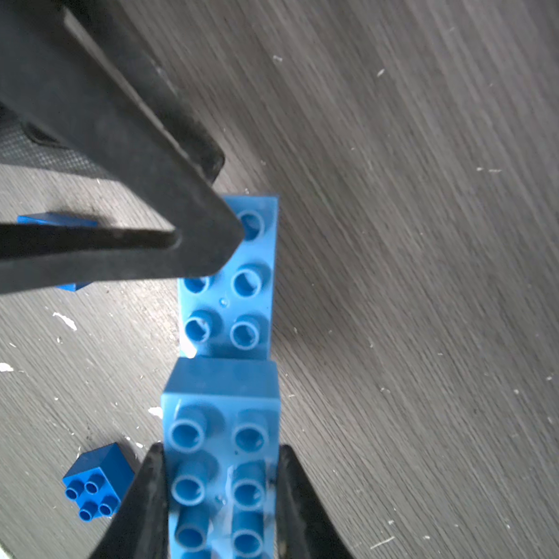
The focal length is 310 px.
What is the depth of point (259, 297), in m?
0.089
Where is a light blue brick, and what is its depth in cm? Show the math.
Position in the image: (221, 394)
Edge pixels: (165, 457), (277, 457)
Size in pixels = 277 - 165 = 112 px
Real size ≈ 3.0 cm
Depth = focal length * real size / size in pixels = 310 * 3.0 / 112 = 8.3 cm
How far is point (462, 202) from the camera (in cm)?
13.5
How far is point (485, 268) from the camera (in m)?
0.140
